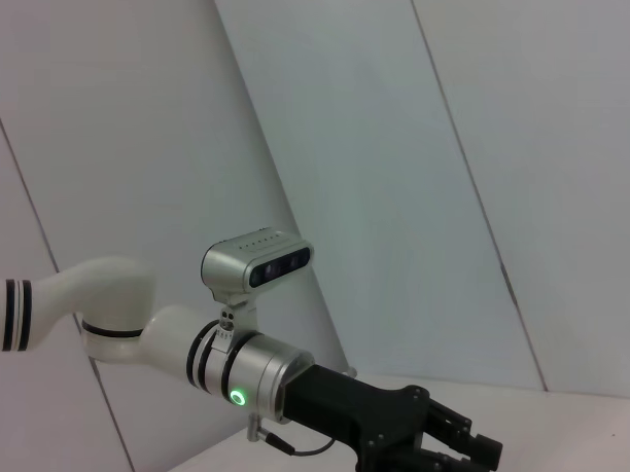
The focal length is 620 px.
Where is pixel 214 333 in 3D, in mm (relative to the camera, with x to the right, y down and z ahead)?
(-85, 82, 527)

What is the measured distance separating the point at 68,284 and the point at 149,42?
23.22 inches

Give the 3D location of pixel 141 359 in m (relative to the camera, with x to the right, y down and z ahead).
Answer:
(-0.153, 0.109, 0.556)

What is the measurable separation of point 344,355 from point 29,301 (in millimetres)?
662

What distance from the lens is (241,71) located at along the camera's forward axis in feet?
3.407

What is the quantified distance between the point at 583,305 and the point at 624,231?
102 millimetres

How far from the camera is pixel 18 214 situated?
898 millimetres

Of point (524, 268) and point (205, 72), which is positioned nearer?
point (524, 268)

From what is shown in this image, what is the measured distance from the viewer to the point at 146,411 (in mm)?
942

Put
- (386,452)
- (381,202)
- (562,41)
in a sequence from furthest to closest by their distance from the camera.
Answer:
(381,202), (562,41), (386,452)

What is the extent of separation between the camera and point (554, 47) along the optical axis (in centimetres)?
63.5

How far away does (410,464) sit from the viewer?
0.448 m

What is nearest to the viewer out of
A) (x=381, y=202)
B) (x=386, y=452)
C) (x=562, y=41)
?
(x=386, y=452)

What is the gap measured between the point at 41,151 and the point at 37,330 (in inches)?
18.79

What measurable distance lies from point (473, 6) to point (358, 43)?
17.6 cm

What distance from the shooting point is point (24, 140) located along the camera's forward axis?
91.1 cm

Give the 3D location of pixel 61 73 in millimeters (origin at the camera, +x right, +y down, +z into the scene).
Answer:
(-378, -243, 943)

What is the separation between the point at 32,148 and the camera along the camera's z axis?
916 millimetres

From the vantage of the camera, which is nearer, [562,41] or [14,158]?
[562,41]

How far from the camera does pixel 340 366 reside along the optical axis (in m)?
1.098

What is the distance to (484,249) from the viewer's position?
76.7 cm

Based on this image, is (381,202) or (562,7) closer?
(562,7)

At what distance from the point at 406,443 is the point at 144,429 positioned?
589mm
